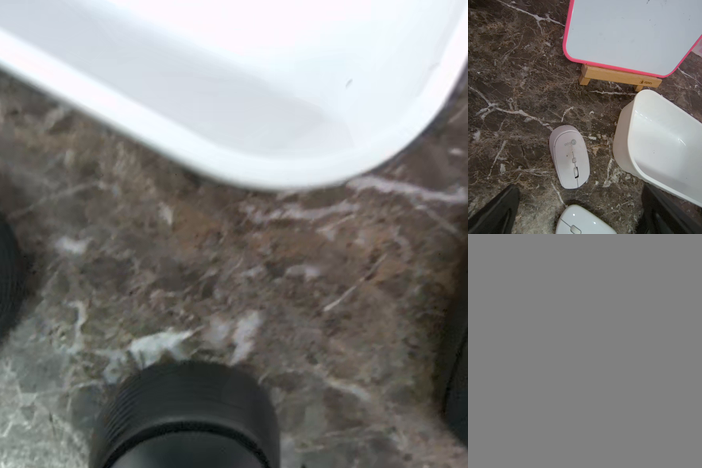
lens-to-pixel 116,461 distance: 154 mm
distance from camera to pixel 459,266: 194 mm
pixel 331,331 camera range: 189 mm
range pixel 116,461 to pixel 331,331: 80 mm
